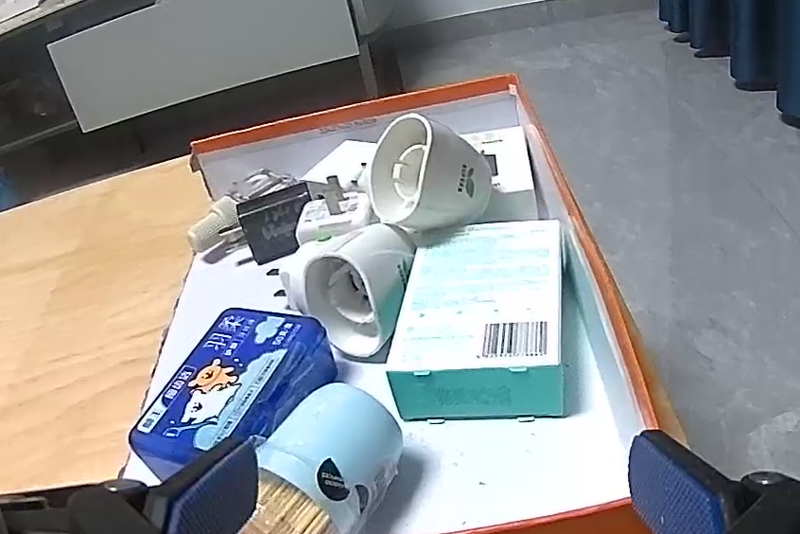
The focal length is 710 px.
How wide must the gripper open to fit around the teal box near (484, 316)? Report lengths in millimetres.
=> 76mm
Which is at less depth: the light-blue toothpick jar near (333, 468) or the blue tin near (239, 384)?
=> the light-blue toothpick jar
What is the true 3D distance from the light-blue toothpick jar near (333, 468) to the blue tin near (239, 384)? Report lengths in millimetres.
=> 75mm
